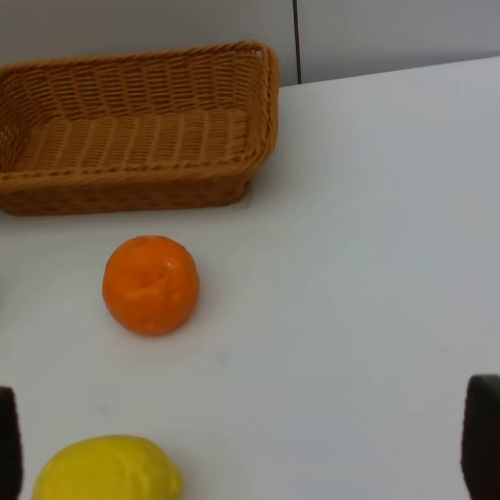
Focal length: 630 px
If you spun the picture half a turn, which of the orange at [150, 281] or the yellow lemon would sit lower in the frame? The orange.
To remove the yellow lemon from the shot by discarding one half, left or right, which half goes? Left.
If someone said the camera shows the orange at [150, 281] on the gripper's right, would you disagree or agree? Disagree.
